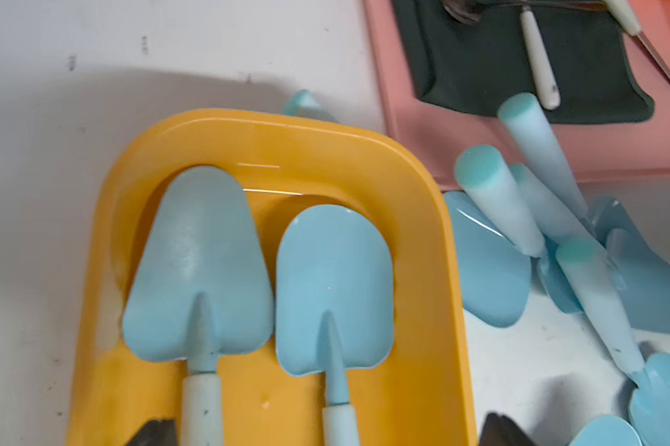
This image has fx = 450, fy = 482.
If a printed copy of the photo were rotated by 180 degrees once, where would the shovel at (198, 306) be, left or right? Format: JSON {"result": "right"}
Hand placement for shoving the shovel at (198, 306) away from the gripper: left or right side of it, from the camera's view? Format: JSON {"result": "right"}
